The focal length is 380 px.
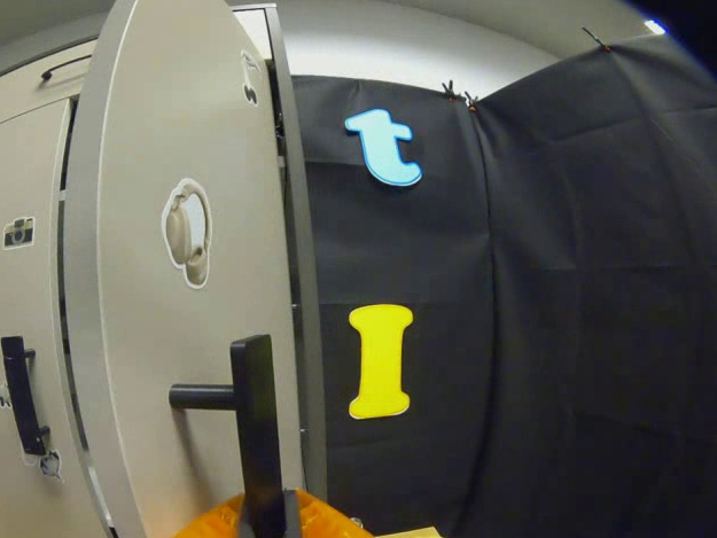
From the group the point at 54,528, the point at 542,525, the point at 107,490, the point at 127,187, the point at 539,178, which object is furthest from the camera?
the point at 539,178

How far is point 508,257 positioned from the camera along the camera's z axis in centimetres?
95.5

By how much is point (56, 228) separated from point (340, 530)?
30.4 cm

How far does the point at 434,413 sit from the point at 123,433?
82.3cm

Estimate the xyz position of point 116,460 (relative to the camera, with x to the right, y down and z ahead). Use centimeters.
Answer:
(-7.0, 6.4, 7.8)

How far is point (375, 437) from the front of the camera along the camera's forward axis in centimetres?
73.9

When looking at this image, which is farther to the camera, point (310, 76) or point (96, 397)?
point (310, 76)

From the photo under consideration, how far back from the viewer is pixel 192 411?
0.393ft

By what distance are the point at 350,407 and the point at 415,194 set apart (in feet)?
1.959

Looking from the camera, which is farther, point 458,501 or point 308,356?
point 458,501

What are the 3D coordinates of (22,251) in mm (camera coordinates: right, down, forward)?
(-268, -31, 209)

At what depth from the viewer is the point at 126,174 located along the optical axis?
0.105m

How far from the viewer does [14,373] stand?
0.171 meters

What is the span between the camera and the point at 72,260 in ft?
0.280

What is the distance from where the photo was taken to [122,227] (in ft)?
0.328

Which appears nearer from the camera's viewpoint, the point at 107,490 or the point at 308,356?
the point at 107,490

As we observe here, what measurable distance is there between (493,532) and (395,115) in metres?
1.304

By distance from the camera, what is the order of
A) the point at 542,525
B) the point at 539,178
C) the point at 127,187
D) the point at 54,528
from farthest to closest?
the point at 539,178, the point at 542,525, the point at 54,528, the point at 127,187

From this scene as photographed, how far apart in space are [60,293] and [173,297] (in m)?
0.180

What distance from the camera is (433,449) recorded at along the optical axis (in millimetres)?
776

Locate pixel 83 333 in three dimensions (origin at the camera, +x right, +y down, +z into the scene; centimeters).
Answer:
(-7.8, 1.9, 8.3)

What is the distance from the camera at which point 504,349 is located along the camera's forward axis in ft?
2.950

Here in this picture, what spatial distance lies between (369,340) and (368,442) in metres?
0.259
